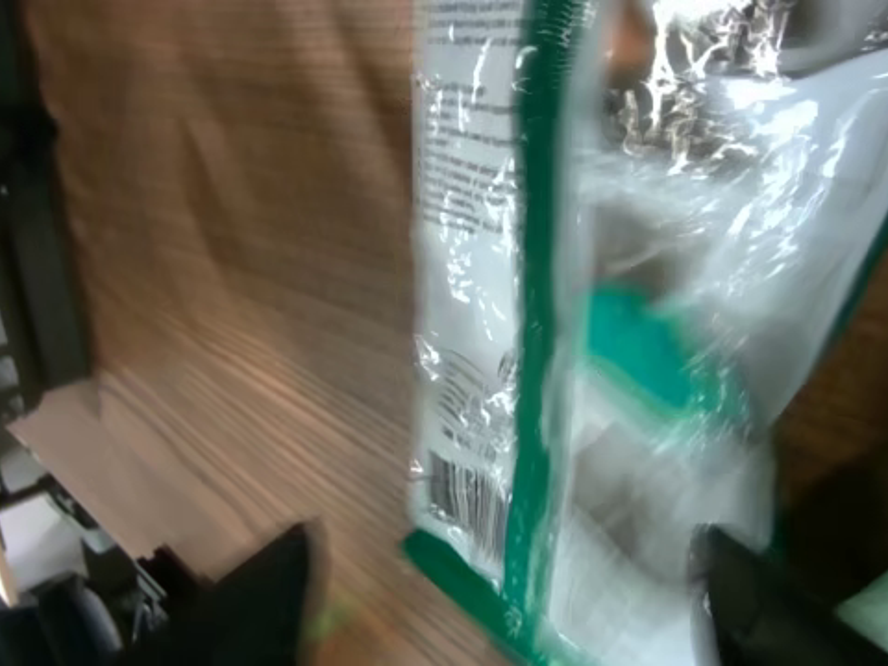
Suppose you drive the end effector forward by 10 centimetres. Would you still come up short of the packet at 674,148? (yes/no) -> no
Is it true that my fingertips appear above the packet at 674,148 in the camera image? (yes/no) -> no
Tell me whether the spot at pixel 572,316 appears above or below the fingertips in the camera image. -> above
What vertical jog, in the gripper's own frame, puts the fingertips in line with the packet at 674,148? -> up: 5.3 centimetres
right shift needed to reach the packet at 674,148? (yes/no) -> yes
